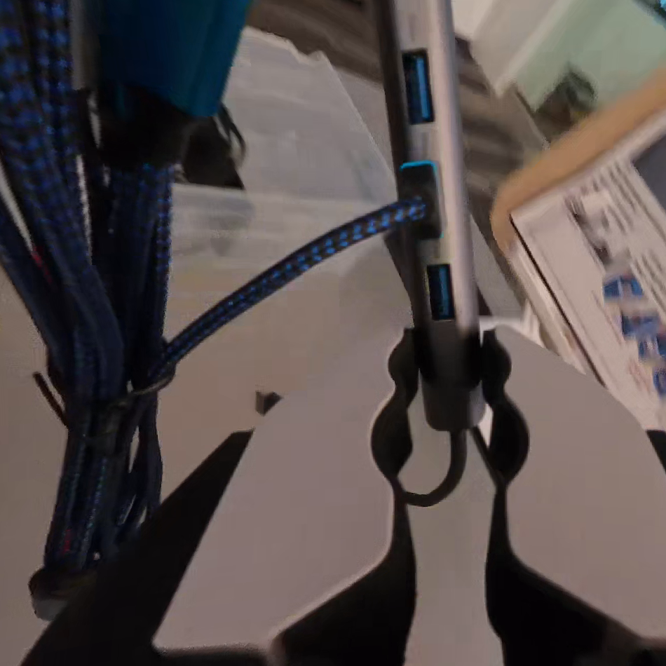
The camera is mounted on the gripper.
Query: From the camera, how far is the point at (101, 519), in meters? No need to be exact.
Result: Approximately 0.14 meters
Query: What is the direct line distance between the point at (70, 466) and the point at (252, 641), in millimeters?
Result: Approximately 82 millimeters
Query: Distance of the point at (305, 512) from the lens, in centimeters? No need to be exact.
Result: Approximately 8 centimeters
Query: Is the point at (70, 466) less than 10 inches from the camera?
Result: Yes
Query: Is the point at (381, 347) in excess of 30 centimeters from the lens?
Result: No
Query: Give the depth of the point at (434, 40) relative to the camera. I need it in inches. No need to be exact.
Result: Approximately 4 inches
